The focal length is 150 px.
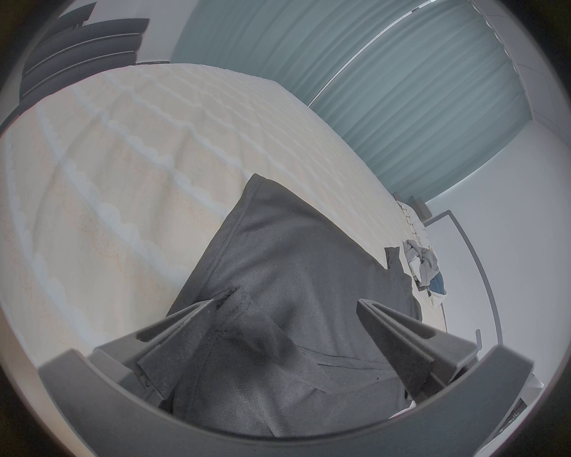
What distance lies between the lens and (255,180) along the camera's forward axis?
187 millimetres

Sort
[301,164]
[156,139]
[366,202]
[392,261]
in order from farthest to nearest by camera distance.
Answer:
1. [366,202]
2. [392,261]
3. [301,164]
4. [156,139]

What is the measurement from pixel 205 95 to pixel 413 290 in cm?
87.0

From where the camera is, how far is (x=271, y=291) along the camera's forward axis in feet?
0.45

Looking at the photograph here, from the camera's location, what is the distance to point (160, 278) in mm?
92

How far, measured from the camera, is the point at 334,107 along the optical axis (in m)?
1.09

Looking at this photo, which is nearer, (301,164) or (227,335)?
(227,335)

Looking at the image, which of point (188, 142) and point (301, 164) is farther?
point (301, 164)

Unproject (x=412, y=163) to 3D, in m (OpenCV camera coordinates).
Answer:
(1.308, -0.664, 1.216)

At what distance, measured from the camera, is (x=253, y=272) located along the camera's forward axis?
136 millimetres

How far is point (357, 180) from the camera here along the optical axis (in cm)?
57.6

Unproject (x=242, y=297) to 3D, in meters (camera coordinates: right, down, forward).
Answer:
(-0.033, 0.056, 0.115)

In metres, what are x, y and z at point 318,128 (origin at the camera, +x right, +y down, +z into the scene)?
(0.172, -0.493, 0.670)

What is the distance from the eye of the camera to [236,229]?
146mm

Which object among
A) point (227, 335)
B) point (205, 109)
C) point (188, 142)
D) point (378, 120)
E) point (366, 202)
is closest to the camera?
point (227, 335)

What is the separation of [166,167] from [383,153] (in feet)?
5.59

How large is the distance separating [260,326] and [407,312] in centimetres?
45.2

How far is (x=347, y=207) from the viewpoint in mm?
360

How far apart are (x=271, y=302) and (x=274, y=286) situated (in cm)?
1.6

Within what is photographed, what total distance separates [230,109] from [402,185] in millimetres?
1857

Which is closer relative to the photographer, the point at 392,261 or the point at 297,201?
the point at 297,201

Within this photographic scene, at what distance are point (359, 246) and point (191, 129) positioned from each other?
0.35m

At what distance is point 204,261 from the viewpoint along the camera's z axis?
0.383ft
